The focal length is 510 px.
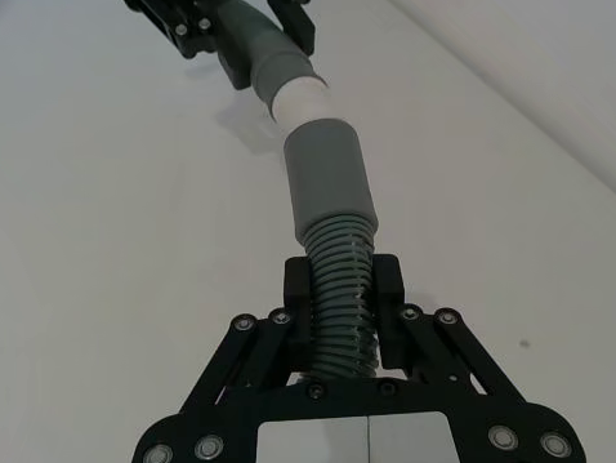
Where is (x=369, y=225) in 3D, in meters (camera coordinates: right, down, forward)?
(0.021, -0.002, 0.170)

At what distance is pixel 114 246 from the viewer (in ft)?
1.014

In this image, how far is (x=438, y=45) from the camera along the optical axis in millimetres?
509

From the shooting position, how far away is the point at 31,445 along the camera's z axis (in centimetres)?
23.1

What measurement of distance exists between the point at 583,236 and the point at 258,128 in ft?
0.819

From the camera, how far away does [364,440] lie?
4.05 inches

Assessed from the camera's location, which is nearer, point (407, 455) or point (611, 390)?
point (407, 455)

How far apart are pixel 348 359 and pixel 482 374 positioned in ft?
0.125

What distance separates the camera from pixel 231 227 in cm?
32.8

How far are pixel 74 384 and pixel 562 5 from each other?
43.2 centimetres

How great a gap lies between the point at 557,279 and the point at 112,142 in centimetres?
32.1

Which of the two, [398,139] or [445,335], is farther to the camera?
[398,139]

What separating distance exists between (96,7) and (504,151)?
39.1 cm

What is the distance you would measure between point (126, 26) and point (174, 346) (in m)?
0.317

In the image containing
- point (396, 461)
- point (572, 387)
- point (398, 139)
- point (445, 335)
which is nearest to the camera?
point (396, 461)

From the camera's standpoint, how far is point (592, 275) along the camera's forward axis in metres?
0.334

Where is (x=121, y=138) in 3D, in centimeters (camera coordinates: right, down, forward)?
(-13.4, -6.7, 36.6)

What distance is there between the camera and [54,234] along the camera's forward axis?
1.024ft

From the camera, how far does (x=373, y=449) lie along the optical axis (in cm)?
10.1

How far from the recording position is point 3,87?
396 mm

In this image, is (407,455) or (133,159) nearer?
(407,455)

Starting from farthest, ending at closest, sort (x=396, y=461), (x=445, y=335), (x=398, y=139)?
(x=398, y=139), (x=445, y=335), (x=396, y=461)

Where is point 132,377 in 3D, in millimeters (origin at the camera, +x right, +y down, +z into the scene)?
(-87, 72, 255)
